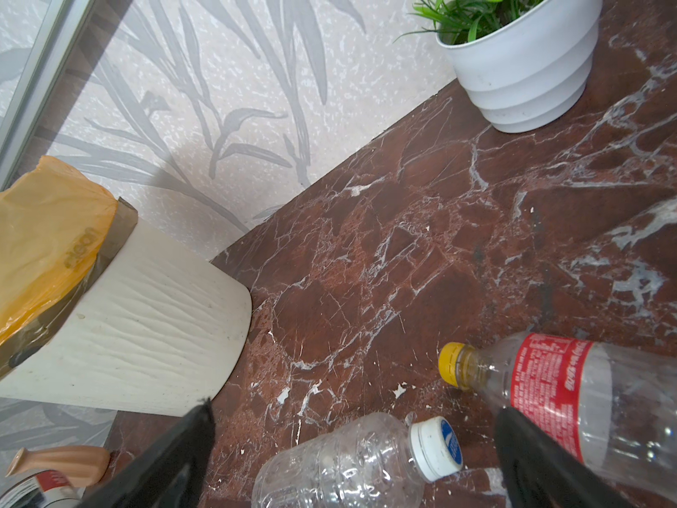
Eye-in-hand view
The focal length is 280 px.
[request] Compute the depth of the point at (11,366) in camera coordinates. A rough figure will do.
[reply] Roughly 11 inches from the viewpoint.
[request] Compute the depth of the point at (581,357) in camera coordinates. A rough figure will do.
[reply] Roughly 6 inches from the viewpoint.
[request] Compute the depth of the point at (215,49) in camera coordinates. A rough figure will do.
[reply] Roughly 17 inches from the viewpoint.
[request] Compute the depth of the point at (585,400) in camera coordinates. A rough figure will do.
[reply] Roughly 5 inches from the viewpoint.
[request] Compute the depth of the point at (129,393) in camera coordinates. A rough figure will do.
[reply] Roughly 14 inches from the viewpoint.
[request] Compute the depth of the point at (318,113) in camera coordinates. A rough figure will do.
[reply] Roughly 20 inches from the viewpoint.
